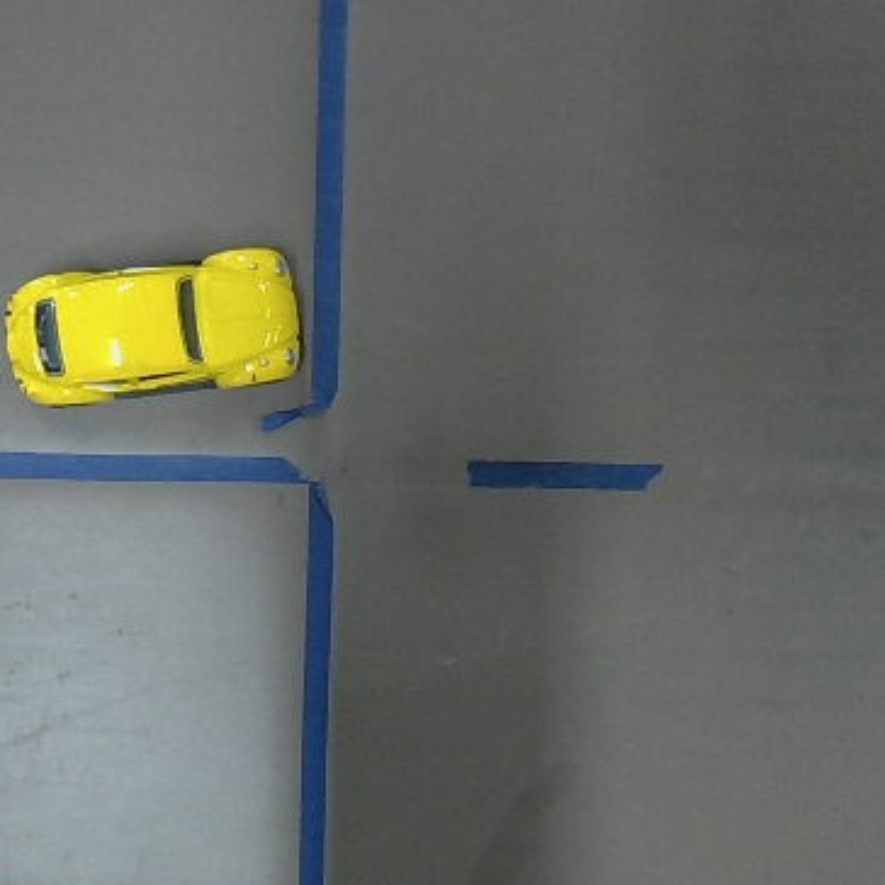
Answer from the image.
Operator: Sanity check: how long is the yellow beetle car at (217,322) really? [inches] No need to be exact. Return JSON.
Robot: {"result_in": 4}
